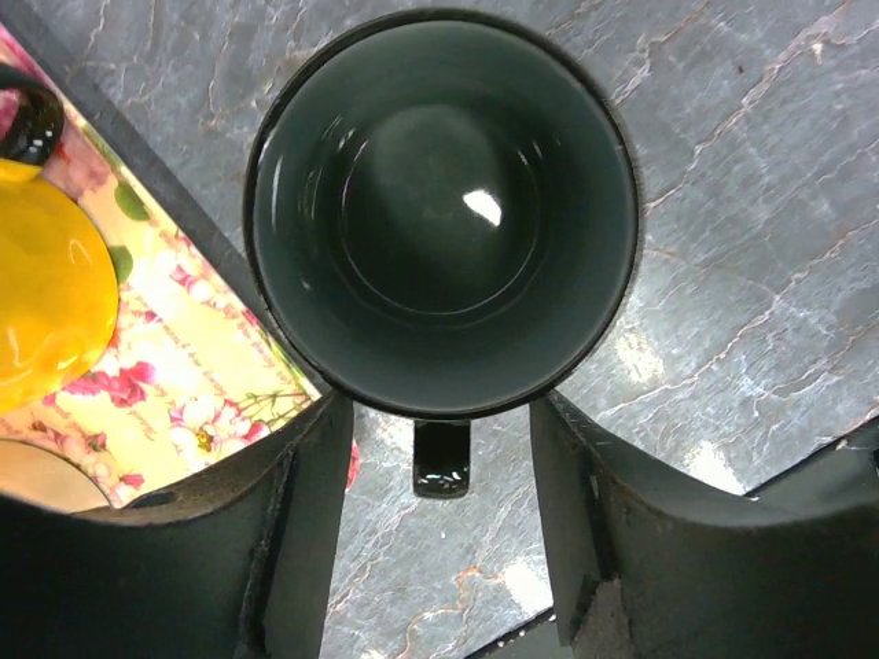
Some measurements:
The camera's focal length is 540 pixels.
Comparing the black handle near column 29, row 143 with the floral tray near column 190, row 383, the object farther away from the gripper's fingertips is the black handle.
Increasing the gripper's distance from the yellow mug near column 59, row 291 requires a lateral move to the right.
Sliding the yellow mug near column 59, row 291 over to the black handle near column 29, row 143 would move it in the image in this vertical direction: up.
